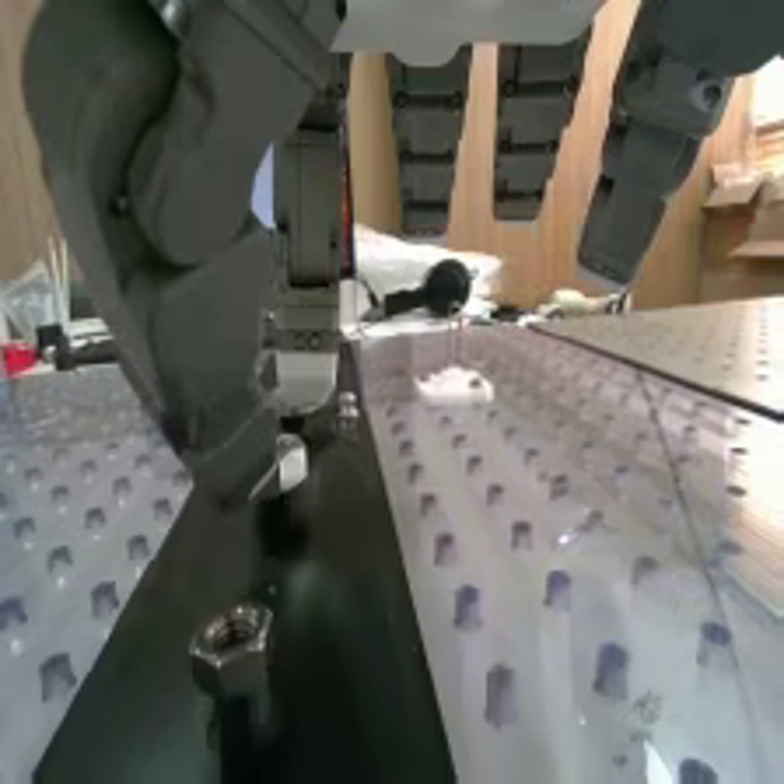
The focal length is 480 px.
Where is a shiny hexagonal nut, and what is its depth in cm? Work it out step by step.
Location: (229, 656)
Opposite edges: (190, 651), (267, 651)
Span in the image = 267 - 190 = 77 px
Actual span ≈ 1.2 cm
Depth = focal length · actual span / span in the image = 480 · 1.2 / 77 = 7.5 cm
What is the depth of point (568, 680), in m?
0.097
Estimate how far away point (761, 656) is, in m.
0.099
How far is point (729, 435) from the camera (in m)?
0.200
